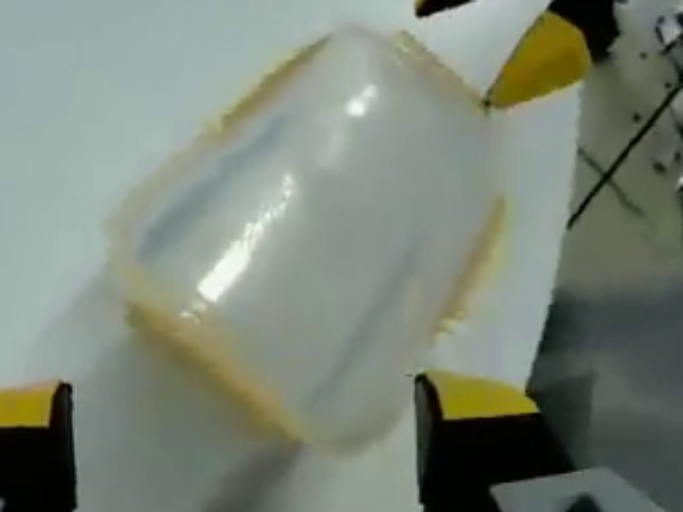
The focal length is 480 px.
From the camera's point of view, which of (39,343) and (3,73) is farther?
(3,73)

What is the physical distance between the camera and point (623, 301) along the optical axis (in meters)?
0.295

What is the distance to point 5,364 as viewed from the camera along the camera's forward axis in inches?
6.12

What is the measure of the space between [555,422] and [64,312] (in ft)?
0.960

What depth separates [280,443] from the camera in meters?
0.199

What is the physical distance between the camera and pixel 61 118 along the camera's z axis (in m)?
0.200

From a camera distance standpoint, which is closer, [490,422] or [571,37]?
[490,422]

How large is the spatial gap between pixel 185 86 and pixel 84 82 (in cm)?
5.7

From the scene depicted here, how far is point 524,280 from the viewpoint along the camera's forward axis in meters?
0.305

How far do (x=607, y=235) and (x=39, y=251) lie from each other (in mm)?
2069

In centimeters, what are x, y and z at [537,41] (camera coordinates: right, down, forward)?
(8.3, -8.0, 16.8)

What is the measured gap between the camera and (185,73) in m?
0.244

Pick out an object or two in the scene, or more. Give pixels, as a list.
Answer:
- clear plastic container (312,226)

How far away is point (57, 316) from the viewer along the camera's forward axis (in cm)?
17.3

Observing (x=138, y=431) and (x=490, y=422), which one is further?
(x=138, y=431)

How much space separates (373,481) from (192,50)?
25.4cm

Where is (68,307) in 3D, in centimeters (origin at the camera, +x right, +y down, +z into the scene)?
(-11.1, 2.6, 17.6)

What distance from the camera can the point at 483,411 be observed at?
3.59 inches
